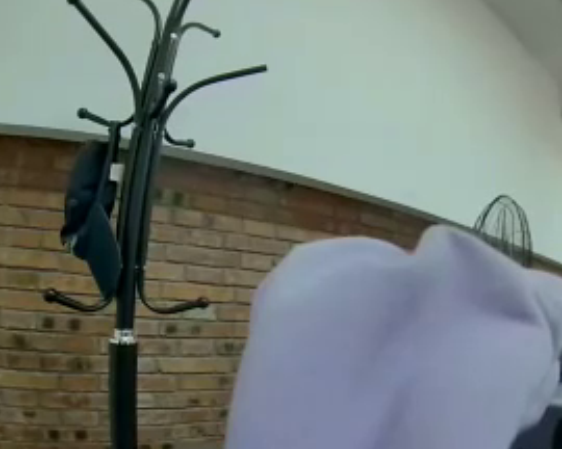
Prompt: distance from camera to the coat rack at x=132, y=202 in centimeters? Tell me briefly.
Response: About 50.1 centimeters.

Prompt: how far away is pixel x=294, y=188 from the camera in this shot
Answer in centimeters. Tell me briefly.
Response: 112.7 centimeters from the camera.

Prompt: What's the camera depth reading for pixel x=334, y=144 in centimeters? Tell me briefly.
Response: Pixel x=334, y=144 sits about 103.8 centimeters away.

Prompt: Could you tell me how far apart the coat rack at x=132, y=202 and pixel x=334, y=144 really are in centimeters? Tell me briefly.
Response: Approximately 71.7 centimeters.

